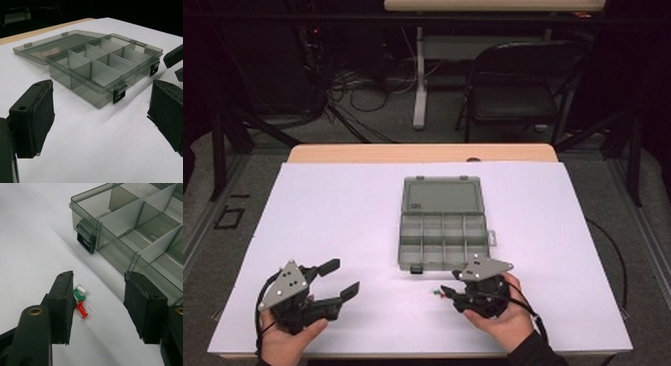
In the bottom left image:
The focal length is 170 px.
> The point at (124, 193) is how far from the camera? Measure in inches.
7.6 inches.
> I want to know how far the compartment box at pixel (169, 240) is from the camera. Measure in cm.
17.1 centimeters.
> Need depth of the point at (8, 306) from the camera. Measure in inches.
5.9 inches.
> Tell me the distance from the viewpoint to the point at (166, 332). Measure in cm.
6.7 centimeters.
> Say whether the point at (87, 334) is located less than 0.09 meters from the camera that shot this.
No.
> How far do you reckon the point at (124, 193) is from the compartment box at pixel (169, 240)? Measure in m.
0.076 meters.
